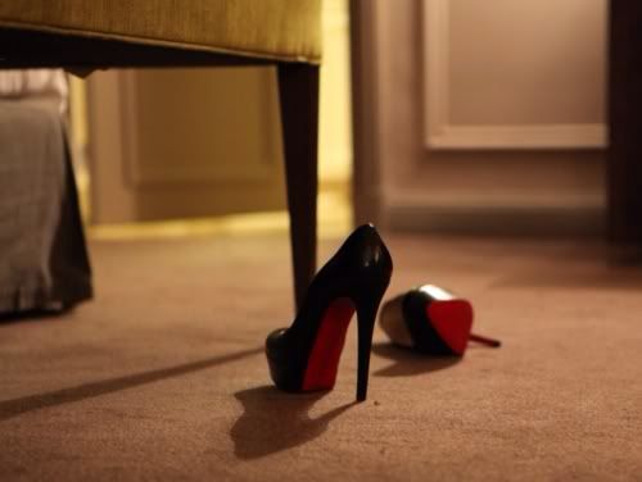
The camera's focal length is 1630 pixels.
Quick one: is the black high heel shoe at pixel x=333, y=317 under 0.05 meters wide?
No
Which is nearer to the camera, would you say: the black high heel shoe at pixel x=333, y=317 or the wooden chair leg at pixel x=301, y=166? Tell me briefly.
the black high heel shoe
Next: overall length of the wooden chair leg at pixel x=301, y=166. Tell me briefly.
Somewhere around 0.30 meters.
